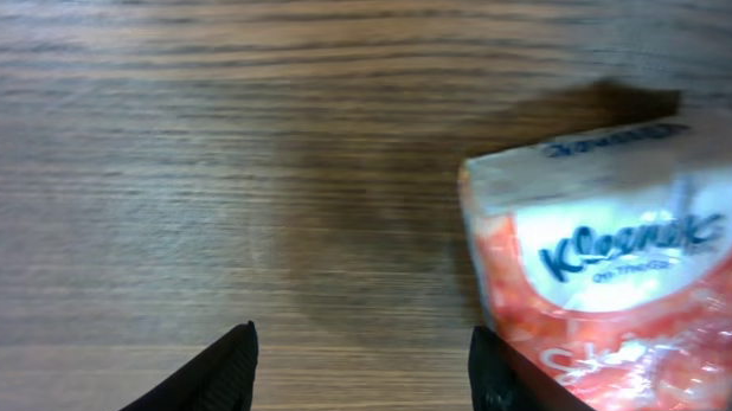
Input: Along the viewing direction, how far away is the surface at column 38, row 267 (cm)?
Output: Roughly 10.3 centimeters.
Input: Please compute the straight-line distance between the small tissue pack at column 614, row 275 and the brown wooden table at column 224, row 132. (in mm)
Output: The distance is about 87 millimeters.
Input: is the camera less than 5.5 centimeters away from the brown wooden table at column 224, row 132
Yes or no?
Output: No
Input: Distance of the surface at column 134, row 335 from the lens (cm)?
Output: Roughly 11.9 centimeters from the viewpoint.
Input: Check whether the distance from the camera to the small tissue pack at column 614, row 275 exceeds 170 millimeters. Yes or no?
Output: No
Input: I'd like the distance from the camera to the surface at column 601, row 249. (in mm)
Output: I'd say 76 millimeters.
